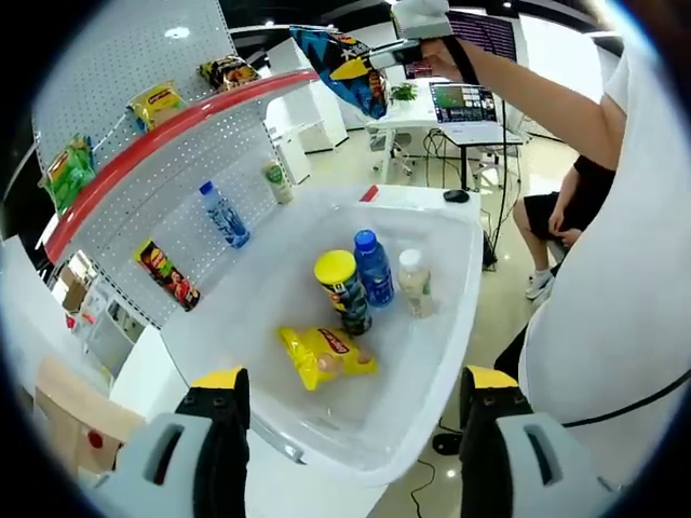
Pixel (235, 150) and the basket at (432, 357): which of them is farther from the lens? Pixel (235, 150).
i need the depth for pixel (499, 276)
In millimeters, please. 1311 millimeters.
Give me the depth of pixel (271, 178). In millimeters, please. 646 millimeters.
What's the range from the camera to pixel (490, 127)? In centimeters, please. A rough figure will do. 81 centimeters.
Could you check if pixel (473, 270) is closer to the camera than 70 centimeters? Yes.
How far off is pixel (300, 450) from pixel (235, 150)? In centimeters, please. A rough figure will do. 76 centimeters.
